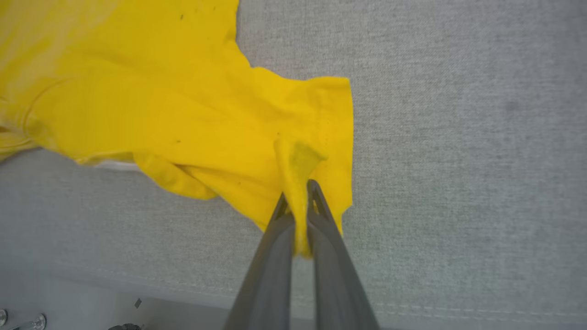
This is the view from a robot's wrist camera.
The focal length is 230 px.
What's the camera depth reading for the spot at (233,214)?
The depth is 5.2 inches.
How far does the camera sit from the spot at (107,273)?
I'd say 6.0 inches.
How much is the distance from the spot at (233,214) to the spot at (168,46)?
4.6 inches or so.
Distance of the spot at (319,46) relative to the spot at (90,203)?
7.4 inches
